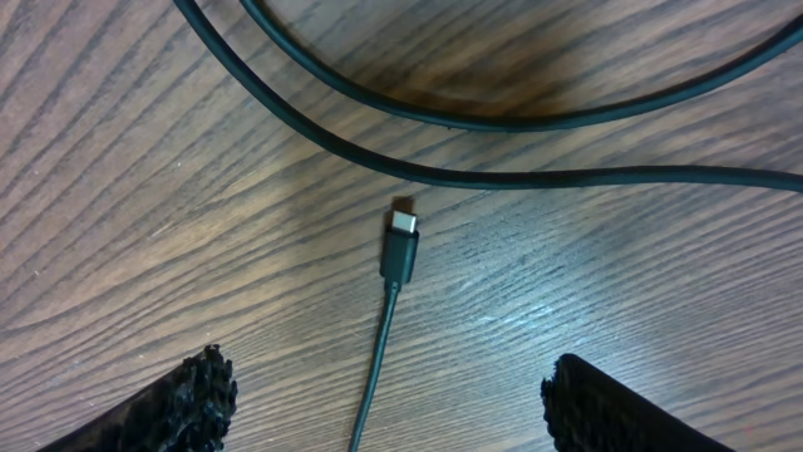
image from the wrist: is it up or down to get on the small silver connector up
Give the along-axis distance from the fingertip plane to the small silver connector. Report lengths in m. 0.06m
